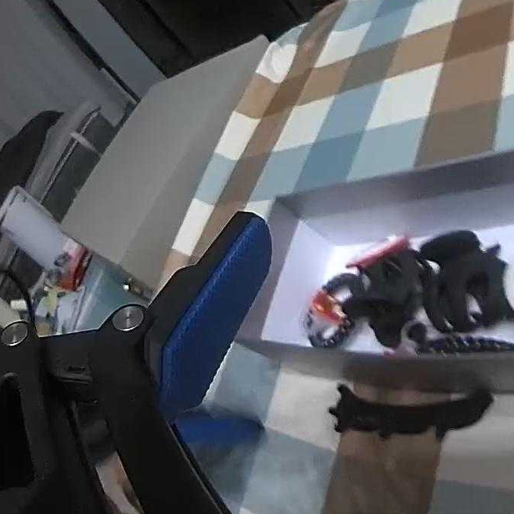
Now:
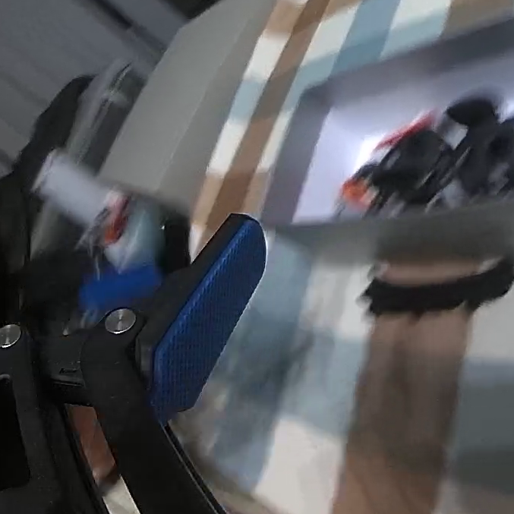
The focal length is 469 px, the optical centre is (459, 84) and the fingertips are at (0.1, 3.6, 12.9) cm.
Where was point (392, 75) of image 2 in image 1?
[368, 196]
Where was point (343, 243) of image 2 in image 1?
[311, 355]
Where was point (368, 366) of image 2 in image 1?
[336, 481]
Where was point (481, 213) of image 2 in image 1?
[459, 364]
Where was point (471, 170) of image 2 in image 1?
[449, 299]
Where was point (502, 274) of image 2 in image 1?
[473, 405]
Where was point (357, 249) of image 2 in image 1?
[325, 363]
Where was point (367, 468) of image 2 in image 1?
out of view
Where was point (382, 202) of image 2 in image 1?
[352, 323]
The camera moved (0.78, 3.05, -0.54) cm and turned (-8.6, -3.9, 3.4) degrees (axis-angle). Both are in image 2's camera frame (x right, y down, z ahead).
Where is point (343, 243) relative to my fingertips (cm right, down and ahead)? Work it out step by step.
Same point in image 1: (311, 355)
Lens distortion: too large to triangulate
Depth ≈ 22.6 cm
Right of the camera ≈ -5.9 cm
Down from the camera ≈ 8.1 cm
Offset = (right, down, depth) - fingertips = (-5.9, 8.1, 22.6) - (0.1, 3.6, 12.9) = (-6.0, 4.5, 9.7) cm
Would the fingertips close on that exact spot? no
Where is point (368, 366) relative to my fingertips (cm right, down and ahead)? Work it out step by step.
Same point in image 1: (336, 481)
Lens distortion: too large to triangulate
Depth ≈ 21.5 cm
Right of the camera ≈ -4.8 cm
Down from the camera ≈ 15.1 cm
Offset = (right, down, depth) - fingertips = (-4.8, 15.1, 21.5) - (0.1, 3.6, 12.9) = (-4.9, 11.5, 8.6) cm
Would the fingertips close on that exact spot? no
